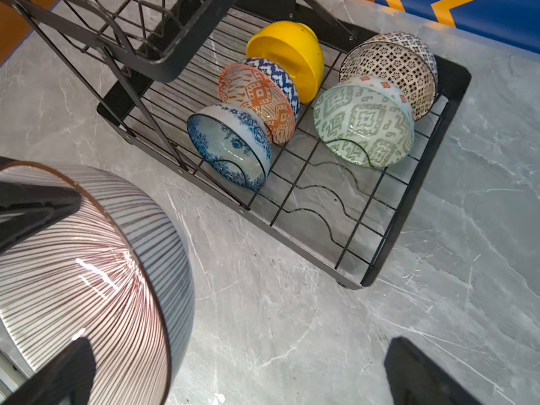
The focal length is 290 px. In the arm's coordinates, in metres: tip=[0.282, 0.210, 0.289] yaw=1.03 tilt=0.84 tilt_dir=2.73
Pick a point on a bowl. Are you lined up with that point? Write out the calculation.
Bowl: pixel (93, 291)
Going straight down, the gripper lands at: (274, 317)
Gap right in the picture ≈ -0.099 m
Gap up in the picture ≈ 0.022 m
Picture right, in the arm's axes = (cos(yaw), sin(yaw)) = (cos(1.03), sin(1.03)) = (0.515, 0.857)
Picture up, in the arm's axes = (-sin(yaw), cos(yaw)) = (-0.857, 0.515)
Move = gap right * picture right + gap up * picture up = -0.099 * (0.515, 0.857) + 0.022 * (-0.857, 0.515) = (-0.070, -0.074) m
New position = tip + move = (0.282, 0.210) + (-0.070, -0.074) = (0.212, 0.136) m
Distance to move = sqrt((-0.070)^2 + (-0.074)^2) = 0.102 m
Lined up (within 0.02 m)? 0.102 >= 0.02, so no
